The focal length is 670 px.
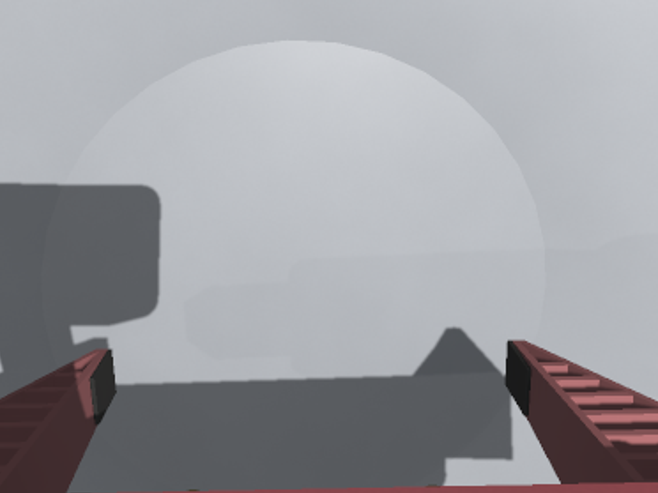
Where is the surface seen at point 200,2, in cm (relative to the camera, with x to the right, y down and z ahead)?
(-3.2, -6.1, 16.5)

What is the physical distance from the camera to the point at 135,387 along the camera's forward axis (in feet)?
0.649

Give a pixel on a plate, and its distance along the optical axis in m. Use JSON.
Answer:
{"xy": [289, 177], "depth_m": 0.184}

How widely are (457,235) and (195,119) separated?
81 mm

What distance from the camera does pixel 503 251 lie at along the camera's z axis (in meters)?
0.197

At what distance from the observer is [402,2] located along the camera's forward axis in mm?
170

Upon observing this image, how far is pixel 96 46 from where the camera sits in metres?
0.164

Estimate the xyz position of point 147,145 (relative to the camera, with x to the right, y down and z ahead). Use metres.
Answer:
(-0.049, -0.027, 0.178)

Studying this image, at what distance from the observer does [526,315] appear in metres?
0.204

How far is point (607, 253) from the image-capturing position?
0.641 ft

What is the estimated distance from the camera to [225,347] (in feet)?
0.646

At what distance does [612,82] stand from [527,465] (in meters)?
0.117

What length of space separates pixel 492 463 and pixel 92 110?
0.521 feet

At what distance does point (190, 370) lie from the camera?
19.8 cm

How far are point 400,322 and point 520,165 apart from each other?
0.057 metres
